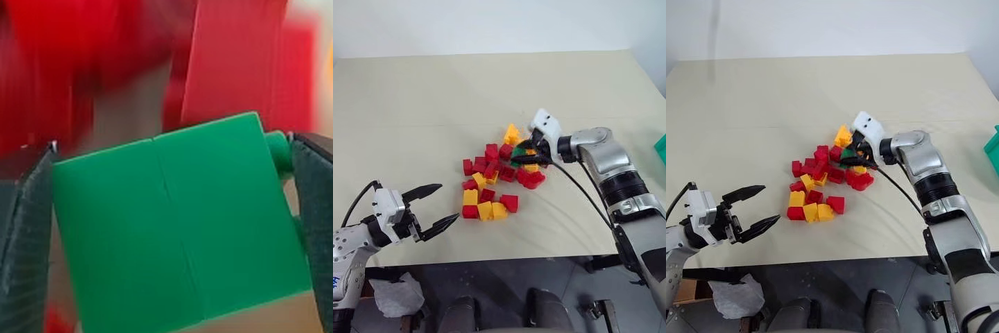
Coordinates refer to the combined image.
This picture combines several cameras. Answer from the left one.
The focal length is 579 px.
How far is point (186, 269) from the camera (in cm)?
9.5
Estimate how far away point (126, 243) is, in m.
0.096
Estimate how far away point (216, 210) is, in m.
0.096
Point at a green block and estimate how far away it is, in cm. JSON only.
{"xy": [177, 231], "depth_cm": 9.6}
